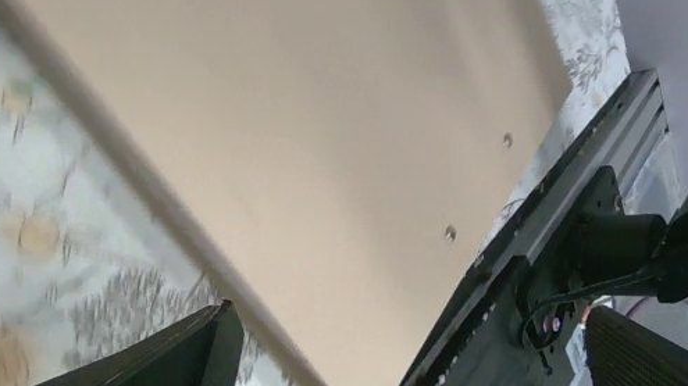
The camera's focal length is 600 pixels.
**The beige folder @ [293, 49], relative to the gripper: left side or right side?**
From what I can see, left.

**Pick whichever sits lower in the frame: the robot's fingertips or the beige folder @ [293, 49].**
The robot's fingertips are lower in the frame.

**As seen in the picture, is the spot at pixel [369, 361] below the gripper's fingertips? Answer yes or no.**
Yes.

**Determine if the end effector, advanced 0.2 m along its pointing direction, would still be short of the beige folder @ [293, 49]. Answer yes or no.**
No

